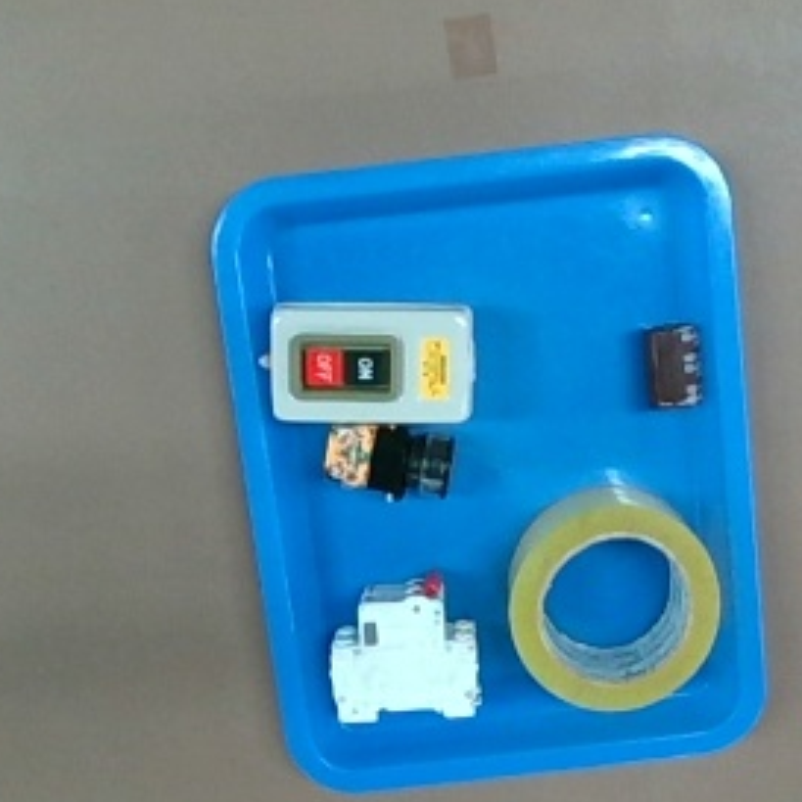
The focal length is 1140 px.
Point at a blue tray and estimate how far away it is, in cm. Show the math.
Location: (574, 245)
Edges: (463, 159), (532, 772)
Apparent span = sqrt((532 - 463)**2 + (772 - 159)**2) = 617 px
Real span ~ 33.1 cm
Depth = focal length * real span / apparent span = 1140 * 33.1 / 617 = 61.2 cm
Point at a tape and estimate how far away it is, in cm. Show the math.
Location: (633, 674)
Edges: (615, 486), (615, 709)
Apparent span = 709 - 486 = 223 px
Real span ~ 11.8 cm
Depth = focal length * real span / apparent span = 1140 * 11.8 / 223 = 60.3 cm
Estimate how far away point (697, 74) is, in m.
0.588
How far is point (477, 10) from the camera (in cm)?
58.0
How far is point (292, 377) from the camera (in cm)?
56.1
